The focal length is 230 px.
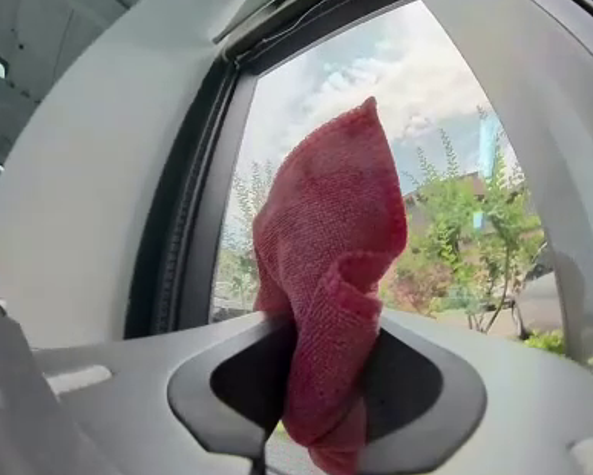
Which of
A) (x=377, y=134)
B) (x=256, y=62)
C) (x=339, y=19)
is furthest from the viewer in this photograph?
(x=256, y=62)

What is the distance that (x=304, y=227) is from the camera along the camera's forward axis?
0.091 meters

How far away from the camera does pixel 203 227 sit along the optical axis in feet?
1.354

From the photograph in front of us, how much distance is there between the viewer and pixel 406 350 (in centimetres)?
7.0

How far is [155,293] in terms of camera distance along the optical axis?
353 millimetres

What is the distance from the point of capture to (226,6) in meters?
0.524

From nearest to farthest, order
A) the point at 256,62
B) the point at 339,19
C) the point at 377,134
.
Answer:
the point at 377,134
the point at 339,19
the point at 256,62

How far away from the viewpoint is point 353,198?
84 mm

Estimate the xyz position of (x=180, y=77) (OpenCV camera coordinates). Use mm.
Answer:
(-275, -341, 426)

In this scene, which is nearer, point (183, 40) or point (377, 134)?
point (377, 134)

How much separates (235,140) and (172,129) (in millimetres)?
135

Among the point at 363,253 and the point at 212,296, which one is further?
the point at 212,296

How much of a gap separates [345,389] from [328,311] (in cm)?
3.7

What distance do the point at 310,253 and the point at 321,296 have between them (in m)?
0.017

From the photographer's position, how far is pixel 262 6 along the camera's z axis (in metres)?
0.390

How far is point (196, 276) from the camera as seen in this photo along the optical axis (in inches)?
15.44

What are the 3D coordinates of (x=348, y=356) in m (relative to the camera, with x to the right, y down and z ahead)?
(0.018, 0.045, 0.082)

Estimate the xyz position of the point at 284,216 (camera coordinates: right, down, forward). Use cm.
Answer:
(-0.5, -0.9, 9.8)

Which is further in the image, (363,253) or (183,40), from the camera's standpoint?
(183,40)

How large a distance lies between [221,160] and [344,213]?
1.431 feet

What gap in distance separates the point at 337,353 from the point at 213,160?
44.6cm

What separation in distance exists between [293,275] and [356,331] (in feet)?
0.106

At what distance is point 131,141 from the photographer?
1.154 ft
